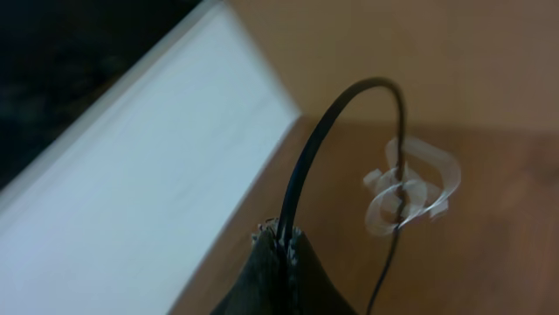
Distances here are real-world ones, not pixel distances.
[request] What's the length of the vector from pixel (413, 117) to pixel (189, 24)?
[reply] That's roughly 504 mm.
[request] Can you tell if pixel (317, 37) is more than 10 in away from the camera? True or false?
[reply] True
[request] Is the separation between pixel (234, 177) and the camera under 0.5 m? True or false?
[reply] False
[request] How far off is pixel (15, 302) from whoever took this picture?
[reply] Its depth is about 422 mm.
